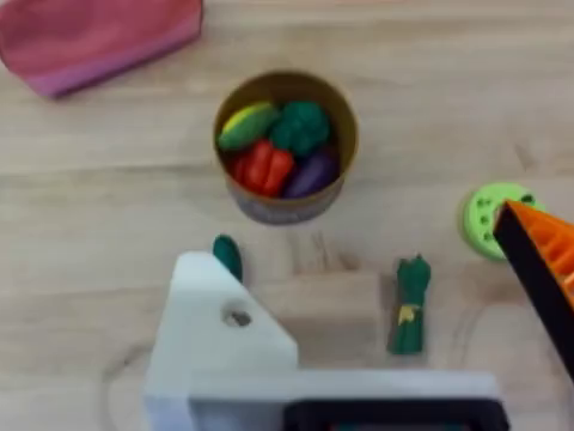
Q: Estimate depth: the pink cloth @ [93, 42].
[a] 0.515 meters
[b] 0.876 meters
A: a
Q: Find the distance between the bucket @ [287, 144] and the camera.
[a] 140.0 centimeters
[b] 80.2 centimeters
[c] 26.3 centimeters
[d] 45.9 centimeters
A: d
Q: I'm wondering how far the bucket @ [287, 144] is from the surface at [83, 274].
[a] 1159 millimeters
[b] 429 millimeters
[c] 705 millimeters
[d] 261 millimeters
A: d
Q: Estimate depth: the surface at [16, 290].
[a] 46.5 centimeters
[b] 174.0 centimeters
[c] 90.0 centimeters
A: a
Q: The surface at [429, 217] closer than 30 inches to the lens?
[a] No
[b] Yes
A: b
